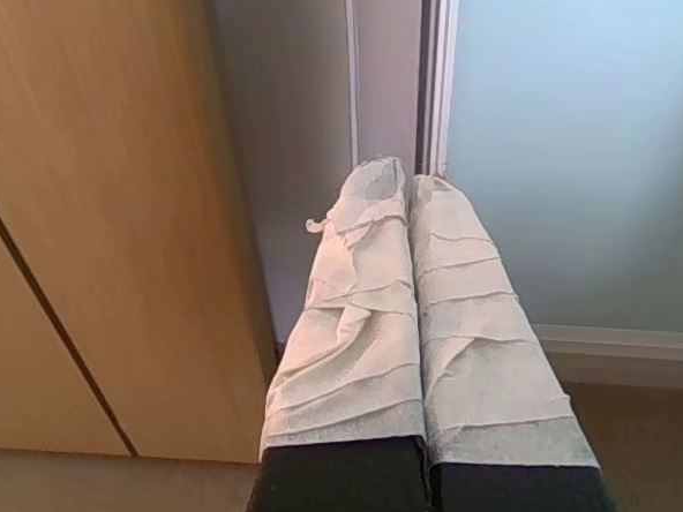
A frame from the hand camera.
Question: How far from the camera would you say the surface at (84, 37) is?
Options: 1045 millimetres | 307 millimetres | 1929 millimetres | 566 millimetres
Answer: 566 millimetres

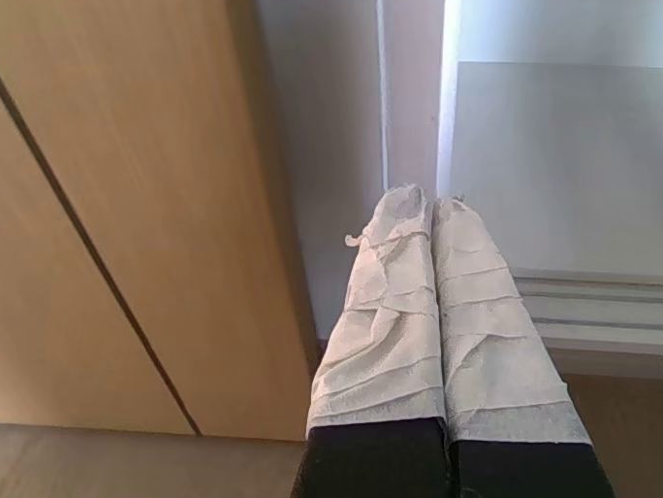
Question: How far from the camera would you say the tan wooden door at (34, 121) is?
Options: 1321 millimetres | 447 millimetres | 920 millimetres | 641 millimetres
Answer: 641 millimetres

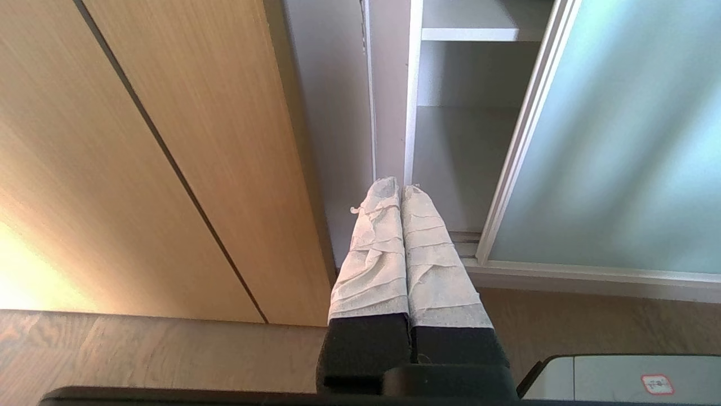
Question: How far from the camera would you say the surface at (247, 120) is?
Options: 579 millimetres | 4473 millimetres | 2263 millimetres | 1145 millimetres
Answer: 579 millimetres

